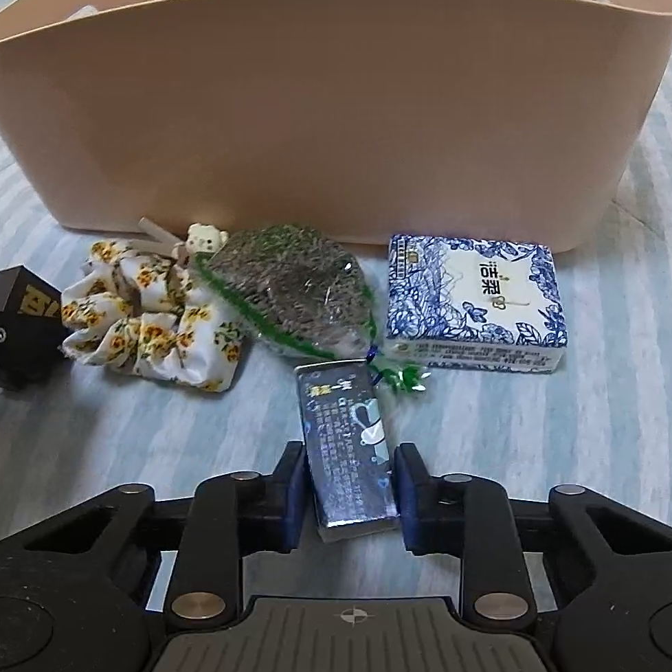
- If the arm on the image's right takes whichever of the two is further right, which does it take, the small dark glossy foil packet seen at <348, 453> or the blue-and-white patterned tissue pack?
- the blue-and-white patterned tissue pack
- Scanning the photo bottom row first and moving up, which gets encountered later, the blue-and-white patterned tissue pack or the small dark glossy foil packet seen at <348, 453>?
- the blue-and-white patterned tissue pack
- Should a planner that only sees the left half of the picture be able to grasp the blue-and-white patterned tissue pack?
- no
